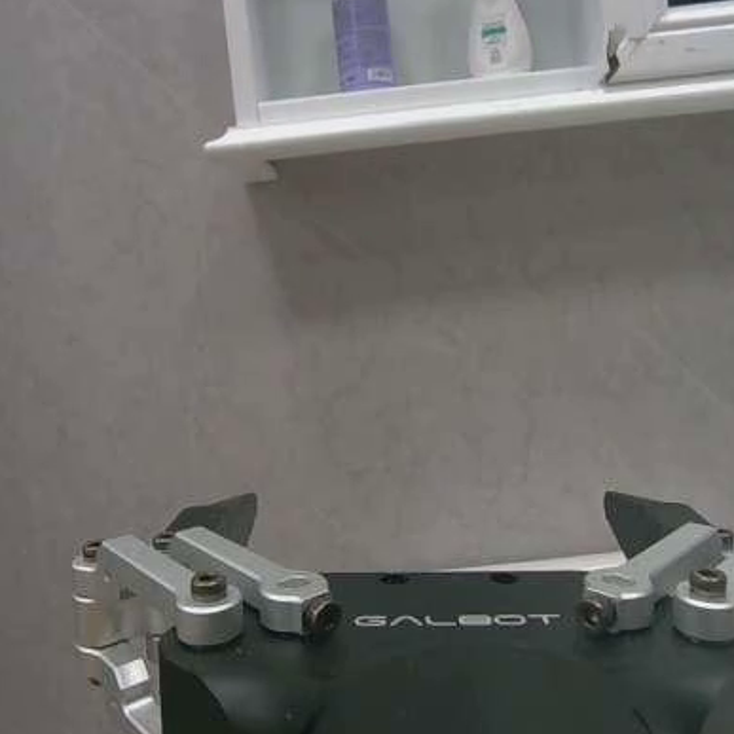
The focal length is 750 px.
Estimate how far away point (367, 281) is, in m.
0.666
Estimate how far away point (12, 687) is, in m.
0.698
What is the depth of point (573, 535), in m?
0.676
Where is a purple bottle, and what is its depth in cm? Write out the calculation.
Pixel: (363, 14)
Edges: (332, 18), (387, 11)
Size in pixels = √((387 - 332)² + (18 - 11)²) = 55 px
Actual size ≈ 4.3 cm
Distance = focal length · actual size / size in pixels = 750 · 4.3 / 55 = 58.6 cm
